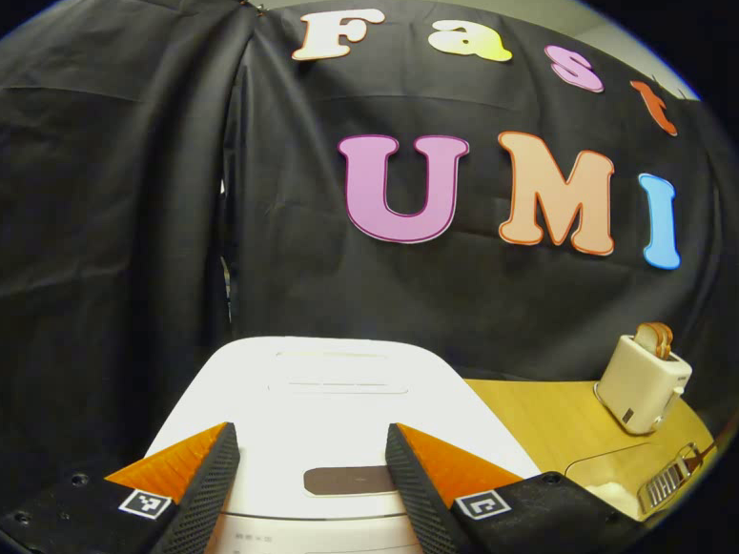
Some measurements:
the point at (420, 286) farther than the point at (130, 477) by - 0.652m
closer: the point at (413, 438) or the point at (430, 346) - The point at (413, 438)
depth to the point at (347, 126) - 0.691m
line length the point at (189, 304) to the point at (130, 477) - 0.617m
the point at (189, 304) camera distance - 0.587m
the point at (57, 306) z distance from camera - 0.273m
